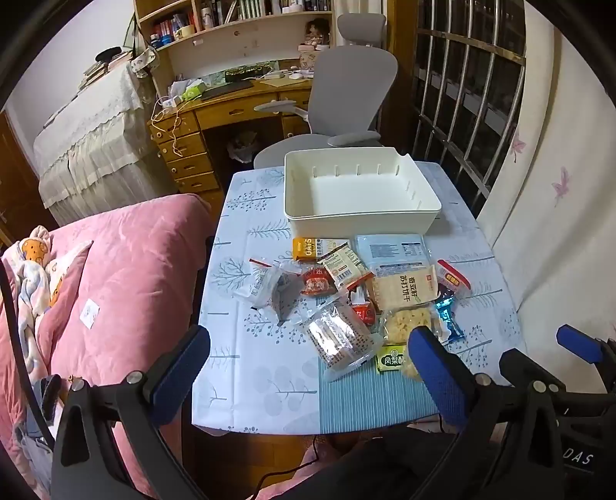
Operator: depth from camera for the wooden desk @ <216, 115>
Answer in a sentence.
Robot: The distance between the lens and the wooden desk @ <216, 115> is 1112 mm.
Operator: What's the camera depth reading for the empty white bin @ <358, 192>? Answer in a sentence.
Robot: Measured from the camera, the empty white bin @ <358, 192> is 595 mm away.
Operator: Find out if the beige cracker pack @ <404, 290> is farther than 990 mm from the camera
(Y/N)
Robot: N
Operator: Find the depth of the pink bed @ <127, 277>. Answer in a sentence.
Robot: Relative to the camera, the pink bed @ <127, 277> sits at a depth of 654 mm.
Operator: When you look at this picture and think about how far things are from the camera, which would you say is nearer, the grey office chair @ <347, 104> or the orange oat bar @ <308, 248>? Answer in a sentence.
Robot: Comparing the grey office chair @ <347, 104> with the orange oat bar @ <308, 248>, the nearer to the camera is the orange oat bar.
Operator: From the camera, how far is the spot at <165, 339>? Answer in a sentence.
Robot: The camera is separated from the spot at <165, 339> by 630 mm.
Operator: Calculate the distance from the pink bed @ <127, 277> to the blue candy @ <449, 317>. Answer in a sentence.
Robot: The direct distance between the pink bed @ <127, 277> and the blue candy @ <449, 317> works out to 931 mm.
